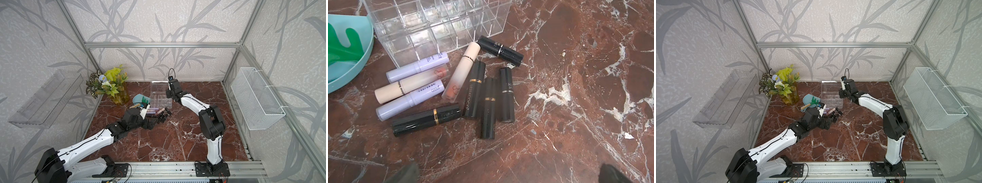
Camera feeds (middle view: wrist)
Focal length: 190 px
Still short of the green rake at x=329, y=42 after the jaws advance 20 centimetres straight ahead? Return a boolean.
false

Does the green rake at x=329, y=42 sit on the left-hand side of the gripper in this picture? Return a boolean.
true

